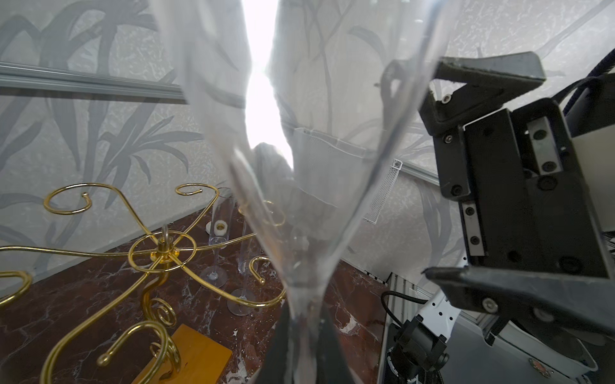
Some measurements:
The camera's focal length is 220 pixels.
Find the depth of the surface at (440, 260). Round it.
Roughly 72 centimetres.
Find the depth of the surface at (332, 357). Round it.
Roughly 6 centimetres.
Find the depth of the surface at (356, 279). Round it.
Roughly 72 centimetres.
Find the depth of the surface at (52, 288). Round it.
Roughly 45 centimetres.
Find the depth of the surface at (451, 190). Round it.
Roughly 16 centimetres.
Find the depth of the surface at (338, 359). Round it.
Roughly 6 centimetres.
